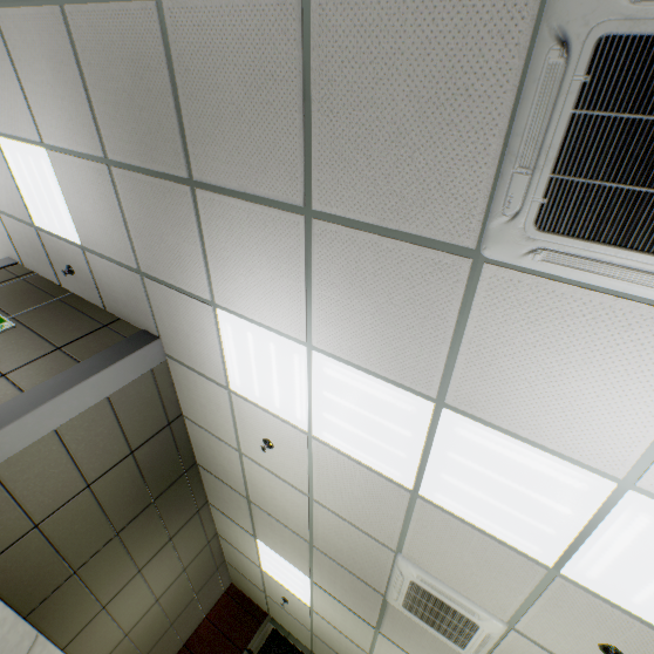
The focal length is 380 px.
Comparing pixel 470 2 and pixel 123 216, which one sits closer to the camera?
pixel 470 2

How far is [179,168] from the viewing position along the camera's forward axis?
264cm

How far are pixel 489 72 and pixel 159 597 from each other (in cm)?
738

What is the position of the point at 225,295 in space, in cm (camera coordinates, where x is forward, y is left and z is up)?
(306, 82, 25)

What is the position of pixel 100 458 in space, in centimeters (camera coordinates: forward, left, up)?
(401, 238, -138)

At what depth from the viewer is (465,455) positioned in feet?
7.92

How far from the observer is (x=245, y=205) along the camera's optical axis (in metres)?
2.46

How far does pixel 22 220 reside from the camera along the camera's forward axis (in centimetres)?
472

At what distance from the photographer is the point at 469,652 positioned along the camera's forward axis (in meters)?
3.51

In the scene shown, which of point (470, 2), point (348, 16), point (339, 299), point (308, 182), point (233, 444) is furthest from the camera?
point (233, 444)

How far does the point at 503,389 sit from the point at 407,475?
1.20m

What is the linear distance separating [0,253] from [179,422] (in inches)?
155

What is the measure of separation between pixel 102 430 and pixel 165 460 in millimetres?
1157

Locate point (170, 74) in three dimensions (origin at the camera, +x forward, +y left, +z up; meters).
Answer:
(2.30, 0.95, 1.54)

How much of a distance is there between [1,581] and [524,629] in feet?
15.2

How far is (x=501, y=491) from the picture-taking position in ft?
7.86

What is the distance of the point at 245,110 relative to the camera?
6.92 feet

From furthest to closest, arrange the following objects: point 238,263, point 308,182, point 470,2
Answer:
1. point 238,263
2. point 308,182
3. point 470,2

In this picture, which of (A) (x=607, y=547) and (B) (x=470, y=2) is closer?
(B) (x=470, y=2)

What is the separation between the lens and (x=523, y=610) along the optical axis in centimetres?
287

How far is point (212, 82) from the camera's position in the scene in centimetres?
214

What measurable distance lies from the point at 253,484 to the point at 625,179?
179 inches

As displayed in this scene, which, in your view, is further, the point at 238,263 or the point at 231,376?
the point at 231,376
